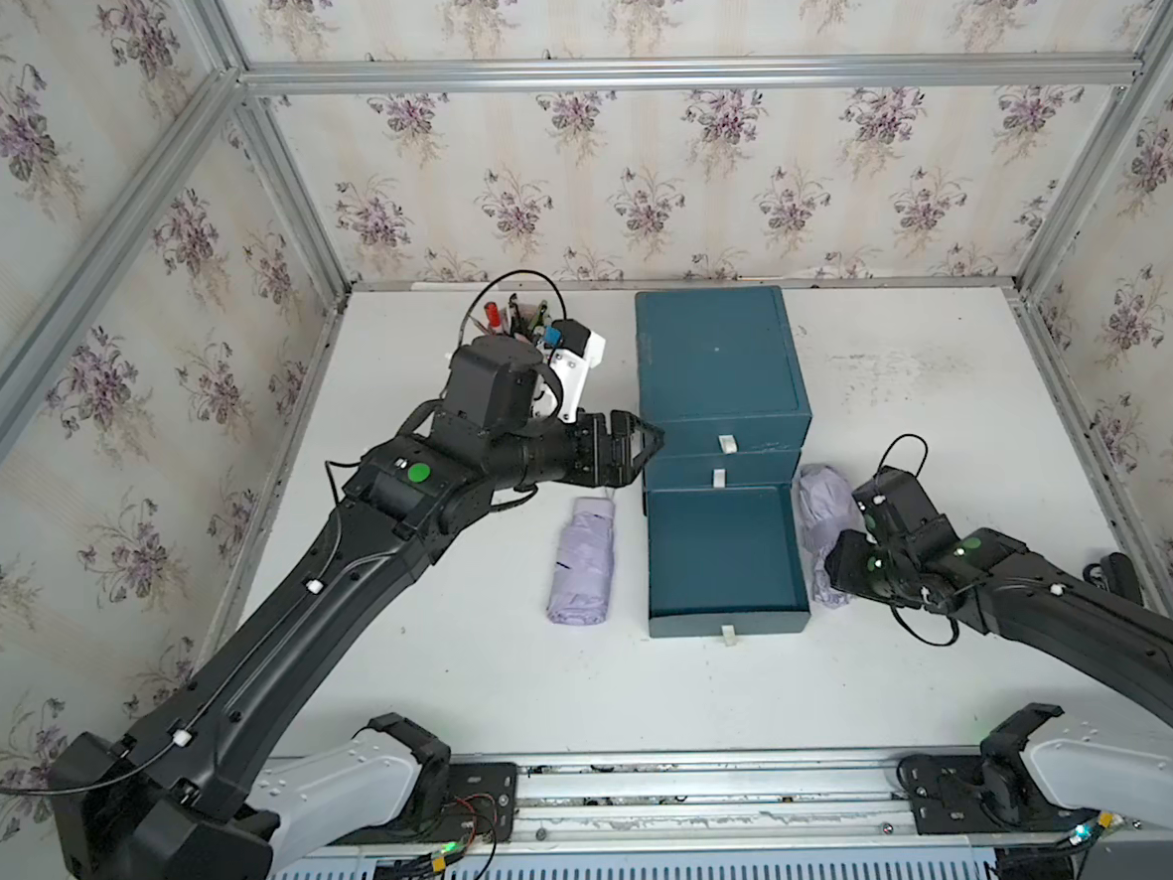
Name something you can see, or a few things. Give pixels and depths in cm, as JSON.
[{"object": "aluminium rail beam", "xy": [784, 803], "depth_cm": 76.1}]
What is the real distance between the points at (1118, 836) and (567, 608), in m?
0.602
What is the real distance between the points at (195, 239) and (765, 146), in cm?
78.0
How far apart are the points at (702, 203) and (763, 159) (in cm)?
11.9
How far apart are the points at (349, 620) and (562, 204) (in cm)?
76.5
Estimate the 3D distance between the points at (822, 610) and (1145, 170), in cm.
75.1
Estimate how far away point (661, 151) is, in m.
1.091
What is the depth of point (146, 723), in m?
0.400
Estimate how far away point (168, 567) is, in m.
0.851
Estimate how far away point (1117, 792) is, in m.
0.556
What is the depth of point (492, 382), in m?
0.533
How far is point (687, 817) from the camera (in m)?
0.743
